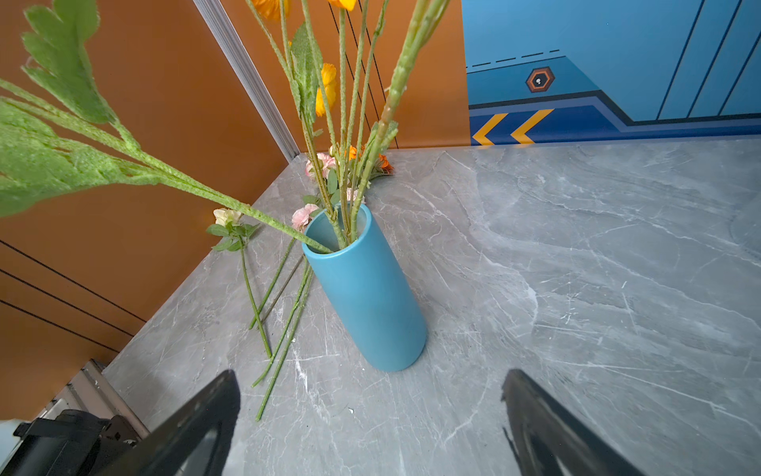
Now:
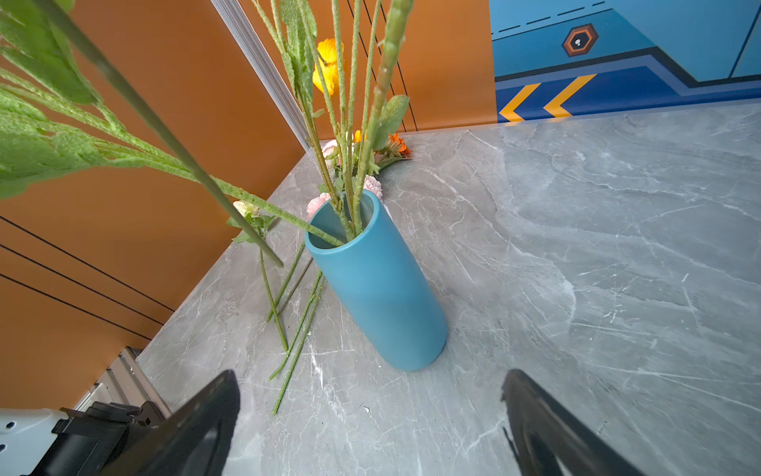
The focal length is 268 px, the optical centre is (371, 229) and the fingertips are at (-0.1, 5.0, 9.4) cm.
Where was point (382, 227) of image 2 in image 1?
[374, 236]
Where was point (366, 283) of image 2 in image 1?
[358, 287]
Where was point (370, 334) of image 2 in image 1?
[358, 338]
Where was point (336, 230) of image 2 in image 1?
[328, 238]
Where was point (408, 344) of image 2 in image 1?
[392, 347]
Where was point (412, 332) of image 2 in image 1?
[397, 334]
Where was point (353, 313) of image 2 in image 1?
[344, 317]
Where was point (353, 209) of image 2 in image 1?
[350, 219]
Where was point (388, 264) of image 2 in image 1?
[378, 270]
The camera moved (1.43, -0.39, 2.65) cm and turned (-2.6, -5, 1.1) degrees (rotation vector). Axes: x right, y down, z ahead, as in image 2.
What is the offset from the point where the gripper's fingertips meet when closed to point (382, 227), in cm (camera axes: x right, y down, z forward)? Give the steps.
Match in image 1: (374, 236)
Lens distortion: small
Corrected for the turn = (374, 236) rotated by (2.6, 5, -1.1) degrees = (397, 224)
Disparity in x = 397 - 382 = 15 px
Pixels from centre = 397 - 371 = 26 px
Depth = (focal length * move right - pixels from centre * move ahead) / disparity = (268 * 1.43 - 26 * 2.65) / 15 = (383.24 - 68.9) / 15 = 314.34 / 15 = 21.0 cm
Right of the camera = (x - centre x) * depth / focal length = (382 - 371) * 21.0 / 268 = 0.9 cm
Down from the camera = (y - centre y) * depth / focal length = (227 - 229) * 21.0 / 268 = -0.2 cm
Offset = (right, down, depth) - fingertips = (0.9, -0.2, 21.0) - (-0.1, 5.0, 9.4) = (1.0, -5.2, 11.6) cm
Would closing now pinch that exact spot? no
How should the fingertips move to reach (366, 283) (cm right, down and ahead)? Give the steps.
Match in image 1: (358, 287)
Lens distortion: small
Corrected for the turn = (358, 287) rotated by (2.6, 5, -1.1) degrees = (382, 274)
Disparity in x = 382 - 366 = 16 px
Pixels from centre = 382 - 371 = 11 px
Depth = (focal length * move right - pixels from centre * move ahead) / disparity = (268 * 1.43 - 11 * 2.65) / 16 = (383.24 - 29.15) / 16 = 354.09 / 16 = 22.1 cm
Right of the camera: about -0.4 cm
Down from the camera: about 4.1 cm
Offset = (right, down, depth) - fingertips = (-0.4, 4.1, 22.1) - (-0.1, 5.0, 9.4) = (-0.3, -0.9, 12.7) cm
Would closing now pinch that exact spot? no
